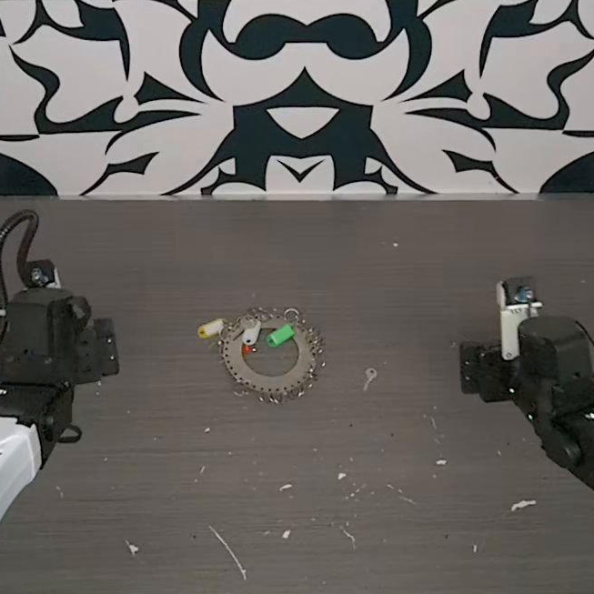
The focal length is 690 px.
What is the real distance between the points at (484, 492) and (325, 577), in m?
0.23
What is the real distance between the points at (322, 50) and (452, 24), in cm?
19.6
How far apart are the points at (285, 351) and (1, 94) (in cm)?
61.0
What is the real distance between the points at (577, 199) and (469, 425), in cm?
53.3
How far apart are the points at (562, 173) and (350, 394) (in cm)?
60.3
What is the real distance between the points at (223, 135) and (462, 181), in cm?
44.1
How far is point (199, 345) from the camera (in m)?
1.05
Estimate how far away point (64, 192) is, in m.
1.26
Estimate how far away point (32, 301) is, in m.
0.66
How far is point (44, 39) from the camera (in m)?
1.02
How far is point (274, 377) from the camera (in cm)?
100.0
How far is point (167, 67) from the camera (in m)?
1.07
